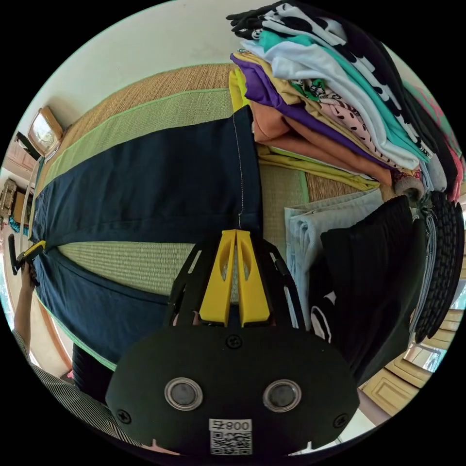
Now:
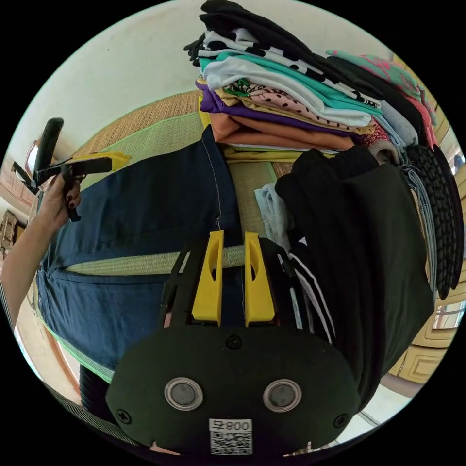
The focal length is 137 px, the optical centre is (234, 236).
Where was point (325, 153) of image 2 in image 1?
[363, 178]
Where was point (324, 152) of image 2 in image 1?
[362, 177]
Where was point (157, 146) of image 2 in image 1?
[174, 122]
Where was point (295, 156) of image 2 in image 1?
[332, 172]
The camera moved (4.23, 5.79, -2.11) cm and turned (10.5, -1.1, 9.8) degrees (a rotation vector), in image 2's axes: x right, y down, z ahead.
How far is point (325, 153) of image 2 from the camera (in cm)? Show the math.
In image 1: (363, 178)
Lens distortion: too large to triangulate
Depth ≈ 23.6 cm
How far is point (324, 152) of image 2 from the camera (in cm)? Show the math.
In image 1: (362, 177)
Lens distortion: too large to triangulate
Depth ≈ 23.4 cm
